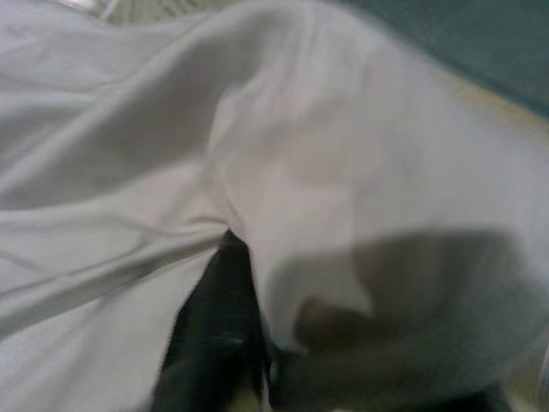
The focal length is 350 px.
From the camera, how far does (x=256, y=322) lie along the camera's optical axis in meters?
0.062

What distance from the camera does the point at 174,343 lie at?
0.213 feet

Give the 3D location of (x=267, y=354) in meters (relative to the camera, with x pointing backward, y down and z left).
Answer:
(-0.067, 0.029, 0.002)

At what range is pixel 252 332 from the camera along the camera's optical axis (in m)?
0.061

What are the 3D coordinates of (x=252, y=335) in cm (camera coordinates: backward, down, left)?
(-6.1, 2.3, 0.4)

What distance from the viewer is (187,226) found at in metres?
0.095

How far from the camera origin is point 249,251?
7.5 cm

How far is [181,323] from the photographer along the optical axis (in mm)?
67

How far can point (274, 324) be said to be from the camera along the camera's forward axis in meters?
0.073

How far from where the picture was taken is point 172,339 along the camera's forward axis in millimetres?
66

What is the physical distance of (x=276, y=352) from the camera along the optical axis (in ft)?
0.226
